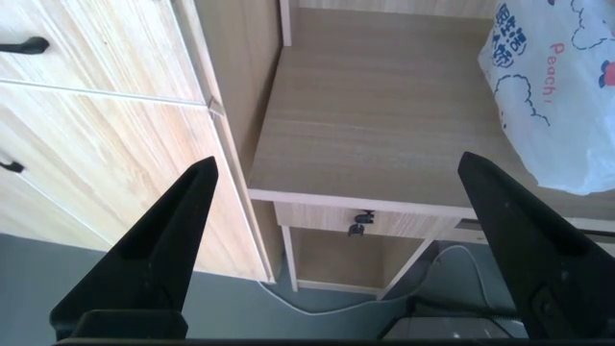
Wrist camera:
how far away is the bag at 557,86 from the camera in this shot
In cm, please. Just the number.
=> 39.5
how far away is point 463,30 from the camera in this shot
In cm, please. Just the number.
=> 65.8
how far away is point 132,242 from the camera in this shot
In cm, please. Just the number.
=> 8.6
